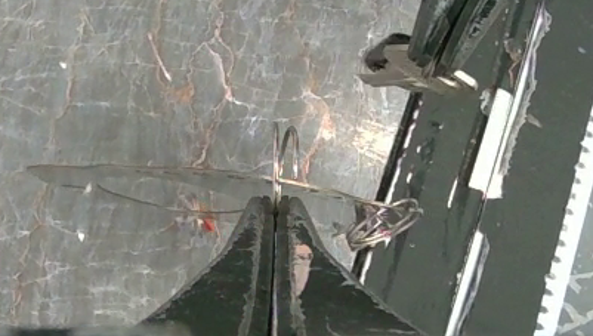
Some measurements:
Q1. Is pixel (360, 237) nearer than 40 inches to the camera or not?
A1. Yes.

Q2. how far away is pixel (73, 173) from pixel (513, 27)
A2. 11.9 inches.

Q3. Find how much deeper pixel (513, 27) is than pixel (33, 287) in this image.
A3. 2.3 inches.

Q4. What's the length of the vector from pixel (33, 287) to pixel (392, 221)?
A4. 8.6 inches.

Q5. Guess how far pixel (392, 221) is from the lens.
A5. 15.9 inches.

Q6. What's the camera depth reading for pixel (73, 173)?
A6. 15.1 inches.

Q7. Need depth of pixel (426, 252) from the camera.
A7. 15.9 inches.

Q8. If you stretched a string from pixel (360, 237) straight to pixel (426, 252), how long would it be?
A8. 1.7 inches.

